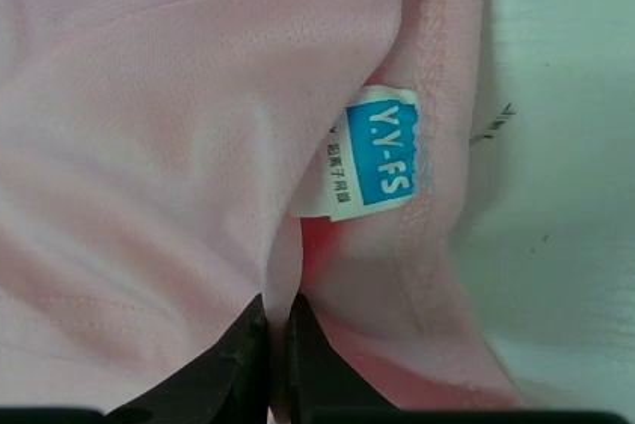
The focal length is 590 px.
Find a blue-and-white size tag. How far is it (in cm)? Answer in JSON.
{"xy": [367, 153], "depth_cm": 13.1}
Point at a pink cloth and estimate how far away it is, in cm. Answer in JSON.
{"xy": [82, 77], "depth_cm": 15.1}
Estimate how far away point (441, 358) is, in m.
0.15
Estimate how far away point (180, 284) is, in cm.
16.8
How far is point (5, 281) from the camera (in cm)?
20.0
